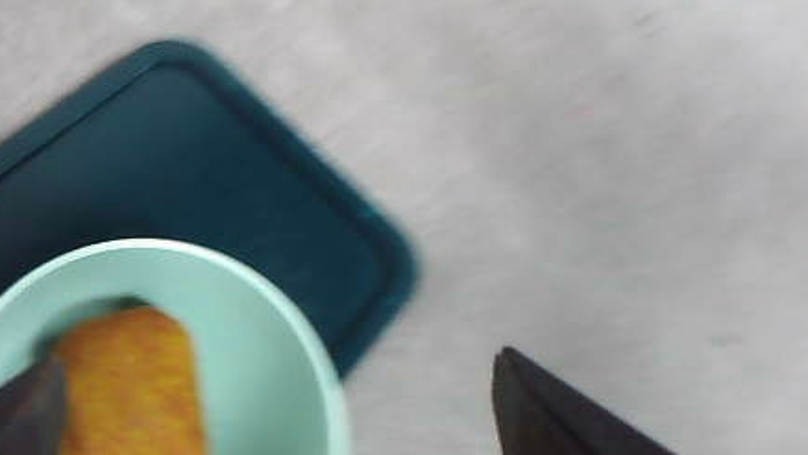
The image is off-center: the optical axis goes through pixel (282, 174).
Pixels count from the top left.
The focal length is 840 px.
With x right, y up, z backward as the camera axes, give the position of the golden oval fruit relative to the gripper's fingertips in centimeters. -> (-5.1, -4.8, -14.4)
